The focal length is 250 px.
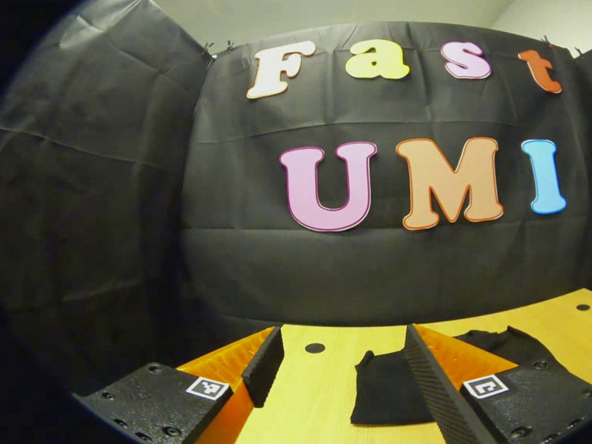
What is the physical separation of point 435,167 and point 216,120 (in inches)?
32.63

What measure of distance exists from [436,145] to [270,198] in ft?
1.809

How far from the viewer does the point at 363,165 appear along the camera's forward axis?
68.6cm

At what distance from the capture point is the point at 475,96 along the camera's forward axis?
21.31 inches

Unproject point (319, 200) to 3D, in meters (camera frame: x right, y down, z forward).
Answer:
(0.070, -0.072, 0.742)

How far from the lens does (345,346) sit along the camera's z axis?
561 mm

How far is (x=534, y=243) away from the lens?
1.598ft

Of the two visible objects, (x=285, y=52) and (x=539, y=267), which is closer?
(x=539, y=267)

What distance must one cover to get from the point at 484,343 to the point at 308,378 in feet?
1.340

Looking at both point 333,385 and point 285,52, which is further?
point 285,52

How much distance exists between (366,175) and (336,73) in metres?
0.445

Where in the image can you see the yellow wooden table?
(314, 426)

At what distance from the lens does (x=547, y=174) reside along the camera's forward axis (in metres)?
0.452

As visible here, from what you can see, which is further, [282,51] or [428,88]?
[282,51]

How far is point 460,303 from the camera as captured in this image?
596mm

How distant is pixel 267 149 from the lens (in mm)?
806

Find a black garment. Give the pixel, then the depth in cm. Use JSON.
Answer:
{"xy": [392, 392], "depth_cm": 32.9}

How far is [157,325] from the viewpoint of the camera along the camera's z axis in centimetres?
64.9

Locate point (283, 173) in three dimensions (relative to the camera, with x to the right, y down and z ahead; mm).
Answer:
(-43, -175, 781)
